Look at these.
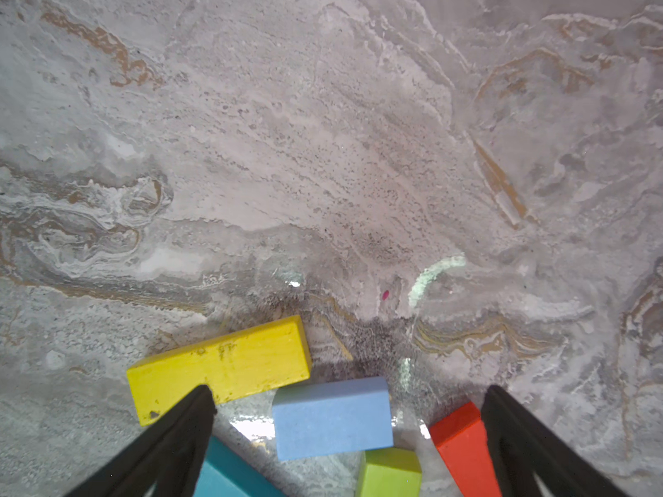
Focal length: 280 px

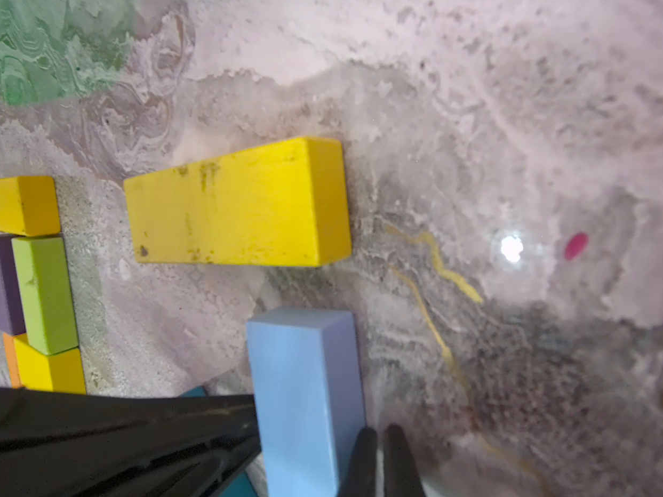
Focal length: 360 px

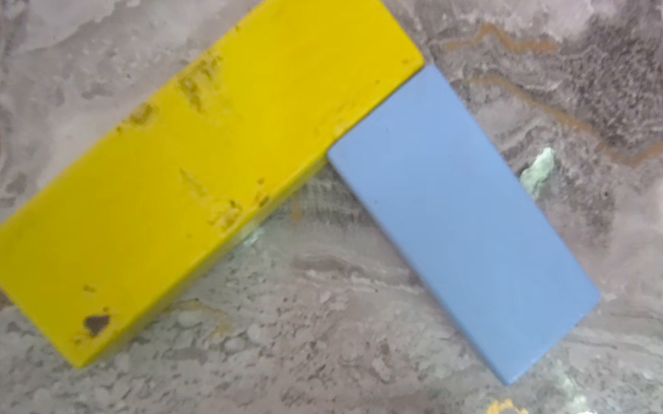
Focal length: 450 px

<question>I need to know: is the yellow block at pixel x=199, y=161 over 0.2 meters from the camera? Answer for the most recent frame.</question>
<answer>No</answer>
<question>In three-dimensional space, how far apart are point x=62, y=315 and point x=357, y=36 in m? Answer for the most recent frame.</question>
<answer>Around 0.076 meters, point to point.</answer>
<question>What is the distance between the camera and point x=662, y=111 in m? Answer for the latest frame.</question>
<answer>It's roughly 0.104 meters from the lens.</answer>
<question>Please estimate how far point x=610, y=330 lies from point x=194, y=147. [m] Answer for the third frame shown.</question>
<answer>Around 0.104 meters.</answer>
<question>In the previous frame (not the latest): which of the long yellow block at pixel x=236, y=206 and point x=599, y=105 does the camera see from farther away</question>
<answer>The long yellow block at pixel x=236, y=206.</answer>
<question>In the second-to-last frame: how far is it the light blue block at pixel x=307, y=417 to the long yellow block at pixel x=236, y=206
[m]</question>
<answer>Close to 0.055 meters.</answer>
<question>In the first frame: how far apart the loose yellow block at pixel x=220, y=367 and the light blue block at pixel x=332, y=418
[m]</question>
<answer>Roughly 0.062 meters in a straight line.</answer>
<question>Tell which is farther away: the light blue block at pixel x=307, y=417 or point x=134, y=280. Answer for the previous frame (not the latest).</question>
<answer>Point x=134, y=280, I'd say.</answer>
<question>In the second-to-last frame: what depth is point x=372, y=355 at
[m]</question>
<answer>About 0.097 meters from the camera.</answer>
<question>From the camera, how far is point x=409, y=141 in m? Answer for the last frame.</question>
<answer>Roughly 0.093 meters from the viewpoint.</answer>
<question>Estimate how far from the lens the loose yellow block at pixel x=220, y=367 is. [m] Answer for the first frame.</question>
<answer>I'd estimate 0.145 meters.</answer>
